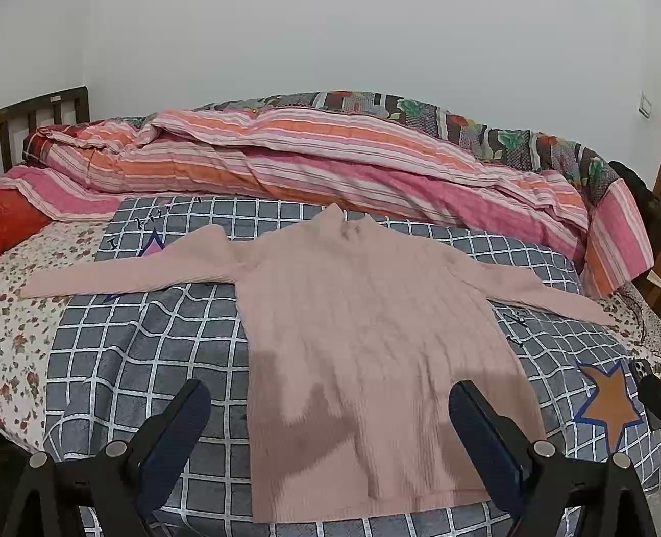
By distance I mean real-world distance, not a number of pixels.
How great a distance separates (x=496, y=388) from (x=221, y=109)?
32.09 inches

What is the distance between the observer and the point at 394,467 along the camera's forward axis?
0.244 meters

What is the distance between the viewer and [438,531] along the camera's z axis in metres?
0.204

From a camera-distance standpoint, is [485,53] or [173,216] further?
[485,53]

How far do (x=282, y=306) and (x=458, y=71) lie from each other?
2.471 ft

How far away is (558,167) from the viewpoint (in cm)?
62.5

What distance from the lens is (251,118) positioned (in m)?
0.645

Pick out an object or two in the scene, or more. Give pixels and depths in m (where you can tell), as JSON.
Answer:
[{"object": "grey checked blanket", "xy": [131, 351], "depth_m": 0.288}, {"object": "phone", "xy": [639, 368]}, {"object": "pink sweater", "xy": [361, 351], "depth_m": 0.326}]

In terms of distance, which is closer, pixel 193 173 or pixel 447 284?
pixel 447 284

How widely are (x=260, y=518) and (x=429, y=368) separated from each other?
0.753 ft

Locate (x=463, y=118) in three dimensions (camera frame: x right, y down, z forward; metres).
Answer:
(0.348, -0.404, 0.712)

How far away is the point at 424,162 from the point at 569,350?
44.8 centimetres

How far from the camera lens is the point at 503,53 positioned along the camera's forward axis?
2.014 ft

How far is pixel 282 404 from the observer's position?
0.891 ft

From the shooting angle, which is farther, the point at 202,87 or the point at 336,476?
the point at 202,87

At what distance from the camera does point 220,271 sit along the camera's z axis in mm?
421

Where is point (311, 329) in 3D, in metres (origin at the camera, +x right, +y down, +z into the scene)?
(-0.022, 0.069, 0.355)

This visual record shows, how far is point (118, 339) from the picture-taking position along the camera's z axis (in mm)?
275
